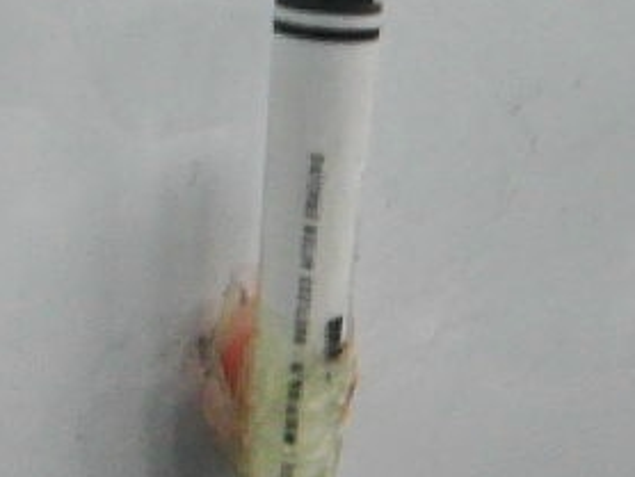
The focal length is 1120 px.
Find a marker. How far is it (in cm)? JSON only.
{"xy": [327, 12], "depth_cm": 15.4}
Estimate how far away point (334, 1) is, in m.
0.154
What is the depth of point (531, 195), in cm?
21.6
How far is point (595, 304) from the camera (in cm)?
23.9
